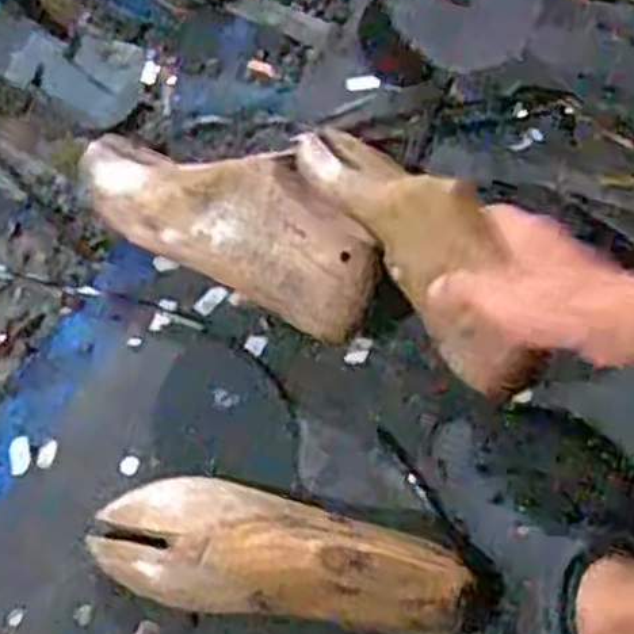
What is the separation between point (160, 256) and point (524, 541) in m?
0.309

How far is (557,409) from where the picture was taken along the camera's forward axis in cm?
55.8

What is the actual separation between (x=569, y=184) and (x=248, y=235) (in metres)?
0.257

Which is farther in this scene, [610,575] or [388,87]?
[388,87]

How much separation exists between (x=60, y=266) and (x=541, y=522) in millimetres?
382

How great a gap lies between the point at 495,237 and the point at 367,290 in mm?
95

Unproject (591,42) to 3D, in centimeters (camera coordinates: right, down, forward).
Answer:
(20.3, -20.4, 73.9)

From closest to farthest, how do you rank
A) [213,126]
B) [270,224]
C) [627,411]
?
[627,411] < [270,224] < [213,126]

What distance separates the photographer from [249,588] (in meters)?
0.597

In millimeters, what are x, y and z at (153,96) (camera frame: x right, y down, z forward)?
(-131, -177, 781)

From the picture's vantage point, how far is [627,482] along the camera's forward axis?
54.3 centimetres

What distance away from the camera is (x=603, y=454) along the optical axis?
54.9 centimetres

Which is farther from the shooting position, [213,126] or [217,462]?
[213,126]

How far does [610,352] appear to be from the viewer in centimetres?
53.4

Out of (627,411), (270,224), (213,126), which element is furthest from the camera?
(213,126)

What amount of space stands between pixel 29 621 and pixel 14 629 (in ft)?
0.034

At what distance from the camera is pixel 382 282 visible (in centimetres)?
64.5

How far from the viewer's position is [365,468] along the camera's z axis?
654 millimetres

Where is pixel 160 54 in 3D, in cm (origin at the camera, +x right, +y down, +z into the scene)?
(-12.8, -21.4, 79.0)

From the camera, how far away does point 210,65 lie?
2.599ft

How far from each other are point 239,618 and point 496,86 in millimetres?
436

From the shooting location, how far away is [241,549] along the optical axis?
60.7 centimetres

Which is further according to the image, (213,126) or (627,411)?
(213,126)
